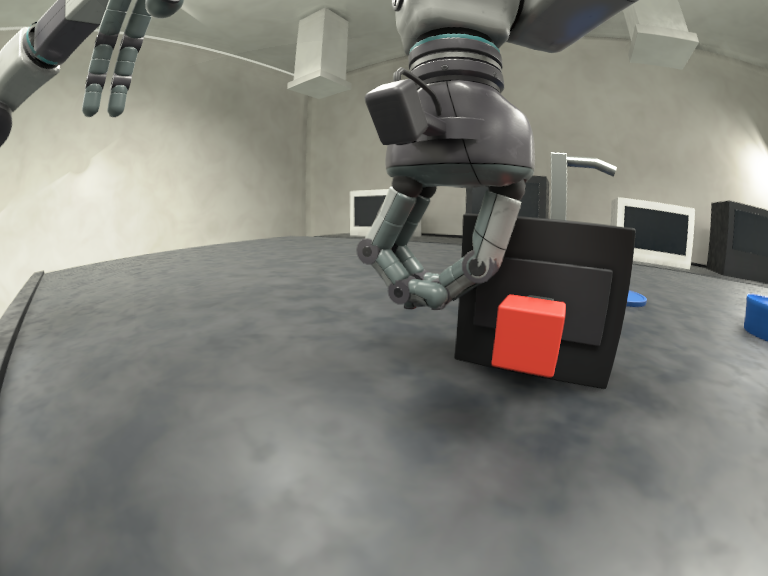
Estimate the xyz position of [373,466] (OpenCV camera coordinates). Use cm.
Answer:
(-0.5, 8.8, 14.0)

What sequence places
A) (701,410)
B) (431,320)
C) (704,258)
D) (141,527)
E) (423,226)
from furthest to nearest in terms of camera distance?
(423,226) > (704,258) > (431,320) > (701,410) > (141,527)

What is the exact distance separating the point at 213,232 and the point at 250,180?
0.860m

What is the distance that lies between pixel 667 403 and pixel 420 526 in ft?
0.664

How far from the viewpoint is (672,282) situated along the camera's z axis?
0.605 m

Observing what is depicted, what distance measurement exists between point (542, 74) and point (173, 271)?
11.911ft

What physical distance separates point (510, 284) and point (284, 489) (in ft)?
0.633

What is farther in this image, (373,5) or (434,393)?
(373,5)

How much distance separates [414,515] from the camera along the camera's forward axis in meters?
0.109

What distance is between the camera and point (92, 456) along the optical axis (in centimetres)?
10.7

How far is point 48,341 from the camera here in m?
0.226

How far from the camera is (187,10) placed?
5.781 ft

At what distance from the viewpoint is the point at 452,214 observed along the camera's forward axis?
11.349 feet

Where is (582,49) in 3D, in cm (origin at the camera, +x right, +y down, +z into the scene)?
(208.2, -250.1, 221.2)

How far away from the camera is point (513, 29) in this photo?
6.12 inches

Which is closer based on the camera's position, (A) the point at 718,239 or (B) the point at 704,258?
(A) the point at 718,239

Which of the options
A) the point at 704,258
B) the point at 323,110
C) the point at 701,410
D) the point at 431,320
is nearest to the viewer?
the point at 701,410

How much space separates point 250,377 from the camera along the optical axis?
0.221 m

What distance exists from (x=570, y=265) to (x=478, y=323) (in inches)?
3.26

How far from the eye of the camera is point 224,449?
0.141 metres

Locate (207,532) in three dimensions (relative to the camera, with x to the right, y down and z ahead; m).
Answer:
(-0.072, 0.099, 0.088)

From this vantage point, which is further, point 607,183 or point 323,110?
point 323,110

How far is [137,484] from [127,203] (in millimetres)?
3573
